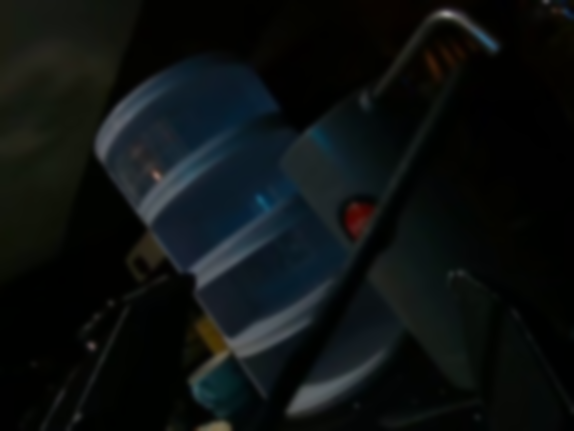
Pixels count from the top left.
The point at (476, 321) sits 9.1 cm from the camera.
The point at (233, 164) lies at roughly 53.8 cm from the camera.
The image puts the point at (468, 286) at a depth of 9.8 cm.
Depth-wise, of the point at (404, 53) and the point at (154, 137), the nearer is the point at (404, 53).
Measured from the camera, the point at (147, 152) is 52.6 cm away.
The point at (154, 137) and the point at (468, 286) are 48.1 cm apart.
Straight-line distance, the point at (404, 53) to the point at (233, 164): 32.1 cm.
